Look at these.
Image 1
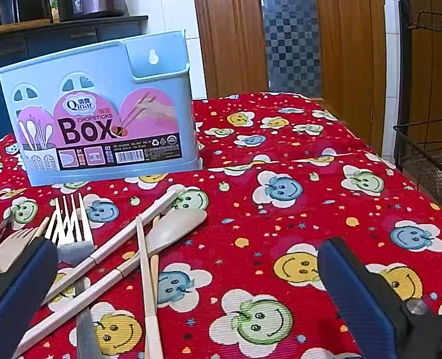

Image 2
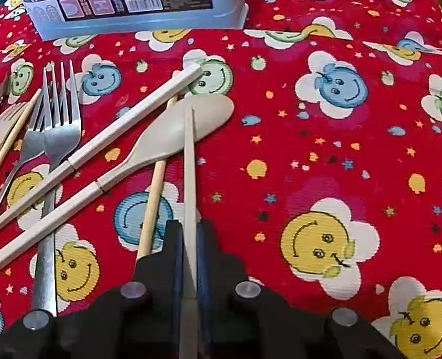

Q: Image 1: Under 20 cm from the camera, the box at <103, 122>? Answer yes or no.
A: no
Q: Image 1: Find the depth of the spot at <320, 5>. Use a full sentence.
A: The spot at <320, 5> appears at a camera distance of 118.4 cm.
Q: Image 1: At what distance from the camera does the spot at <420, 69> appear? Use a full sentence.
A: The z-distance from the camera to the spot at <420, 69> is 90.1 cm.
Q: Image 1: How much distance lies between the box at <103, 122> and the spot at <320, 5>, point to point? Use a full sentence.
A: The distance separating the box at <103, 122> and the spot at <320, 5> is roughly 128.6 cm.
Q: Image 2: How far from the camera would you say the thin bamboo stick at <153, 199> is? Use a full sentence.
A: The distance from the camera to the thin bamboo stick at <153, 199> is 13.8 cm.
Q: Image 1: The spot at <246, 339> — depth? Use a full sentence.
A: The z-distance from the camera to the spot at <246, 339> is 13.5 cm.
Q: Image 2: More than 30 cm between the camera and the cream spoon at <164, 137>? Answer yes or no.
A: no
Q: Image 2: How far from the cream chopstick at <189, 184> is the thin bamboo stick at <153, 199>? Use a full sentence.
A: The cream chopstick at <189, 184> lies at a distance from the thin bamboo stick at <153, 199> of about 1.9 cm.
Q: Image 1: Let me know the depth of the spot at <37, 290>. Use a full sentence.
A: The z-distance from the camera to the spot at <37, 290> is 8.4 cm.
